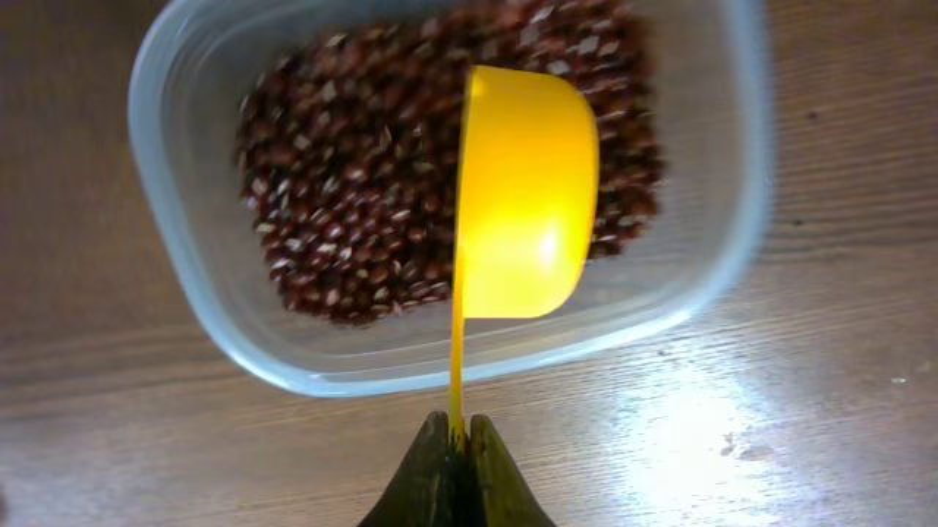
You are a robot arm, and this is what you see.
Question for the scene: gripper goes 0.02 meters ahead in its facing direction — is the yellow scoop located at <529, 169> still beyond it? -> Yes.
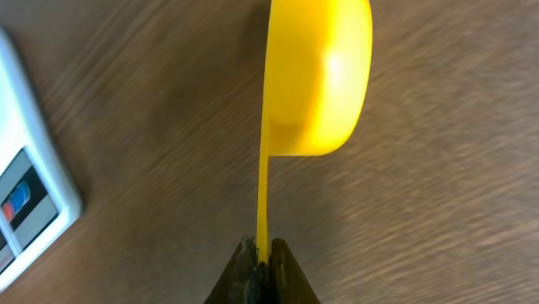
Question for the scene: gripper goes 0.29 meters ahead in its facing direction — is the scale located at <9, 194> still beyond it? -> No.
